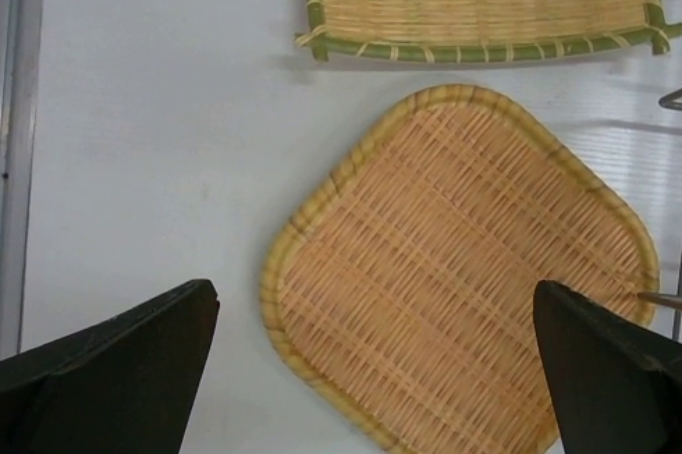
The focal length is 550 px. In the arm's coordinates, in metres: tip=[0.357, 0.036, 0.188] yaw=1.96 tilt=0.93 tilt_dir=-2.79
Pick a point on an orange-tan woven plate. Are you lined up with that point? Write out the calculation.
Orange-tan woven plate: at (401, 275)
Spot straight below the gripper: (376, 273)
Error right in the picture ≈ 0.016 m
Error up in the picture ≈ -0.001 m
Picture right, in the arm's axes = (cos(yaw), sin(yaw)) = (cos(1.96), sin(1.96)) = (-0.379, 0.925)
Picture up, in the arm's axes = (-sin(yaw), cos(yaw)) = (-0.925, -0.379)
Move = error right × picture right + error up × picture up = 0.016 × (-0.379, 0.925) + (-0.001) × (-0.925, -0.379) = (-0.005, 0.015) m
Goal = tip + move = (0.357, 0.036) + (-0.005, 0.015) = (0.352, 0.051) m
Length of the move = √((-0.005)² + 0.015²) = 0.016 m
Lined up (within 0.02 m)? 0.016 < 0.02, so yes
